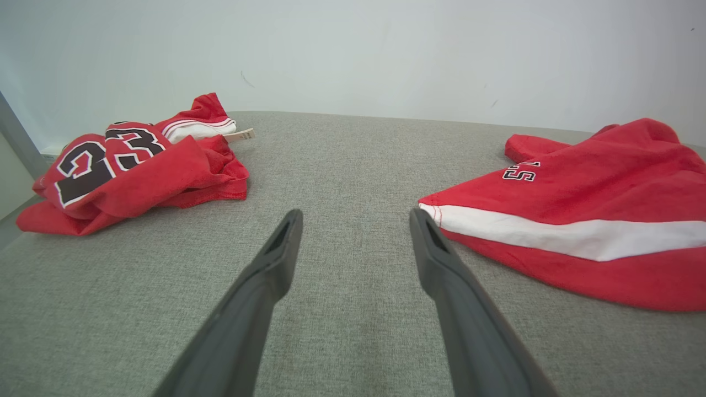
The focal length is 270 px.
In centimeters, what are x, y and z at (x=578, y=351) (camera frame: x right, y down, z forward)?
(14.0, 9.7, 15.5)

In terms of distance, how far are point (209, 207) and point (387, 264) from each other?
6.42 inches

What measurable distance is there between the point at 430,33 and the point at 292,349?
591 millimetres

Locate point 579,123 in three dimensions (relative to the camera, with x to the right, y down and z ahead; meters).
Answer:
(0.540, -0.160, 0.608)

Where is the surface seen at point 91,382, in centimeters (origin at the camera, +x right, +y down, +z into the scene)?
(-14.6, 10.9, 14.4)

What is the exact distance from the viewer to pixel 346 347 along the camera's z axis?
0.159 metres

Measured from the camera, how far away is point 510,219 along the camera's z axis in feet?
0.673

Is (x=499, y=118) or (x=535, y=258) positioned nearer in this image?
(x=535, y=258)

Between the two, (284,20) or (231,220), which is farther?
(284,20)

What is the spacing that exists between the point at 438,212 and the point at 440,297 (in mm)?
131

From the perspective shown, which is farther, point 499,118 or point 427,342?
point 499,118

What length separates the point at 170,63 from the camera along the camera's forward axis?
0.584 metres

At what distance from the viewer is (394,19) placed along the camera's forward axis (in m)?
0.526

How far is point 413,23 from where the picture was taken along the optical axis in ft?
1.729

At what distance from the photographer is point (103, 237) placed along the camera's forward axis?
8.49 inches

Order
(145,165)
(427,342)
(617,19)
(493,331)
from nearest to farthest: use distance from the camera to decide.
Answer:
1. (493,331)
2. (427,342)
3. (145,165)
4. (617,19)

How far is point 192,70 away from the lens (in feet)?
1.936

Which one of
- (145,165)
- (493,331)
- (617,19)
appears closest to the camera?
(493,331)

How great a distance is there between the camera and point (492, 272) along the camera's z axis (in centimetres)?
19.4

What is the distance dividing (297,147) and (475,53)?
454mm

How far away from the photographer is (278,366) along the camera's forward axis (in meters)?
0.152

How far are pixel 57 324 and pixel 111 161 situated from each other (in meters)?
0.124

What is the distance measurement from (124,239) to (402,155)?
277mm
